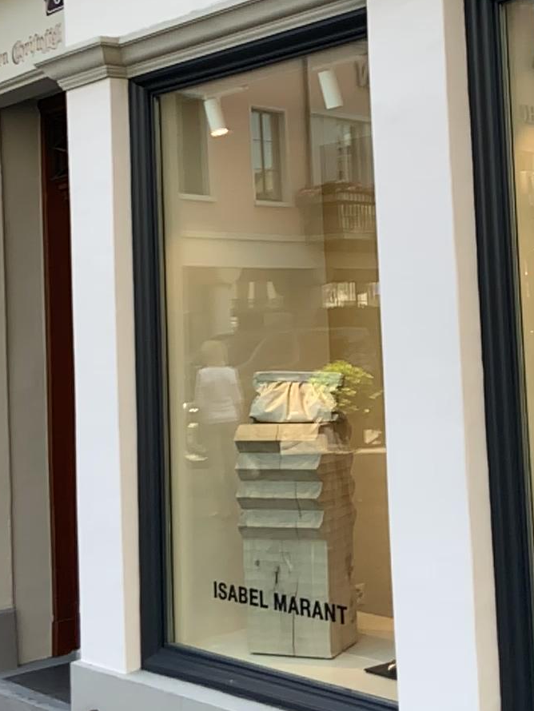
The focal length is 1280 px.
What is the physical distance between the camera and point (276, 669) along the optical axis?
4.55 m

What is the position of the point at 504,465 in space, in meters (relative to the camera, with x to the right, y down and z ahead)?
(0.66, 0.31, 3.58)

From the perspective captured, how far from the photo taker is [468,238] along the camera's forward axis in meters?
3.50

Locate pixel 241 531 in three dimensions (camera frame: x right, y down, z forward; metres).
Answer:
(-0.09, 0.64, 4.83)

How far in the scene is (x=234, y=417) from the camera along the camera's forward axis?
4888 mm

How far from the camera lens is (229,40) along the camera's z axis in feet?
14.0

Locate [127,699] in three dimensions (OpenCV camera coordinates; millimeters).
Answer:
(-490, 1208, 4738)

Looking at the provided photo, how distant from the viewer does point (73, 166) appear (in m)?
4.96

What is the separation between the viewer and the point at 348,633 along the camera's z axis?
4506 mm

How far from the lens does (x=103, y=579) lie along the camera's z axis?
195 inches

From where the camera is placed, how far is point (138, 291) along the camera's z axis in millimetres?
4810

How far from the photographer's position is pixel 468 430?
3490mm
